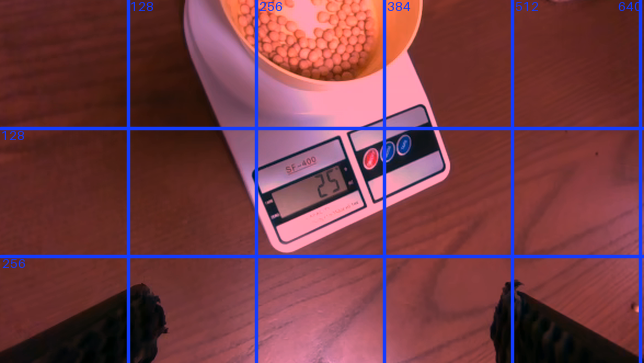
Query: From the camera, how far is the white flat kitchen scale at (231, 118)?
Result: 24 cm.
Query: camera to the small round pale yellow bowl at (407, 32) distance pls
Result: 21 cm.
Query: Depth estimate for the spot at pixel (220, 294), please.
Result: 25 cm.
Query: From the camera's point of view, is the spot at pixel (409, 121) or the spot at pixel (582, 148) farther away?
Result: The spot at pixel (582, 148).
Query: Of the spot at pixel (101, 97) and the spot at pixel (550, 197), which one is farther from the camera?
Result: The spot at pixel (550, 197).
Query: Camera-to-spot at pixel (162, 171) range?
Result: 25 cm.
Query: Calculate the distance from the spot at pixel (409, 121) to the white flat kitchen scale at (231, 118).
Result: 13 cm.
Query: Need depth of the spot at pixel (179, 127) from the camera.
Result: 25 cm.
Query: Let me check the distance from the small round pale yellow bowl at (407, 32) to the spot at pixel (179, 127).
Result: 17 cm.
